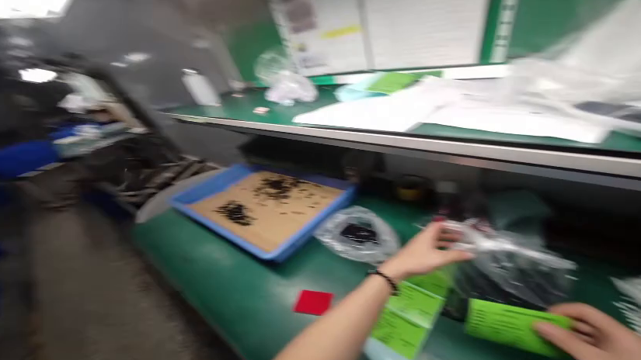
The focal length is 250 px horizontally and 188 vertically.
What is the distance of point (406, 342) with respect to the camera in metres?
0.40

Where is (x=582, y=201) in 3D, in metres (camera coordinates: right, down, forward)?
(0.634, 0.068, 0.557)

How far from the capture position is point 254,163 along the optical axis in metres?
0.97

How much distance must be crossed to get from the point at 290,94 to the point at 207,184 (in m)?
0.62

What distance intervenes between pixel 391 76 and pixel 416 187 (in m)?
0.41

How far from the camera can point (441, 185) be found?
669 mm

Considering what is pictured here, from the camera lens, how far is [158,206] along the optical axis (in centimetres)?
131.7

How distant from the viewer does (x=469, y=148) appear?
0.25 metres

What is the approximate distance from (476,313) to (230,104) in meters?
0.95

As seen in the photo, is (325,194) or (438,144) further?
(325,194)

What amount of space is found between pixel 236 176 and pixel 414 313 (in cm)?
83.8

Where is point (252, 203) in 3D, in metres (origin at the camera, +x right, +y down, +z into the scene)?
(-0.225, 0.102, 0.851)

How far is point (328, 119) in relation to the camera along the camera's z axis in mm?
415

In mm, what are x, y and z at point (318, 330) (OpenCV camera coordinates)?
(-2, 237, 301)

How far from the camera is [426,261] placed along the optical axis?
365 mm

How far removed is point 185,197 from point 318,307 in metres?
0.68

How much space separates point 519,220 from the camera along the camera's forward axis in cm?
50.9

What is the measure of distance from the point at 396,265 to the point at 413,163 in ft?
1.55

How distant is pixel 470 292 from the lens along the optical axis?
1.399ft
